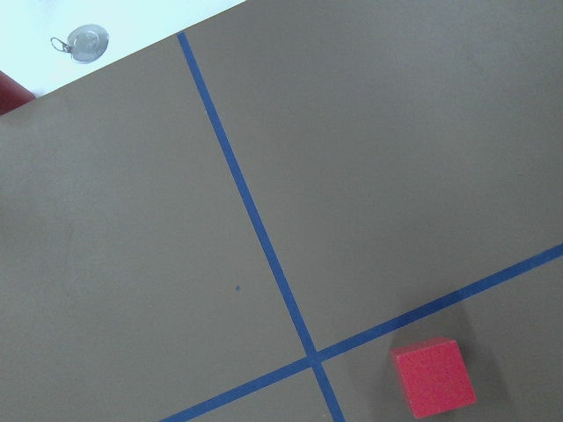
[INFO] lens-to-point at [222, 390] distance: 39.8 centimetres
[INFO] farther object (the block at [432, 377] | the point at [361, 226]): the point at [361, 226]
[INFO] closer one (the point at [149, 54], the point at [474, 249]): the point at [474, 249]
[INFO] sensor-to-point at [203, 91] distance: 47.4 centimetres
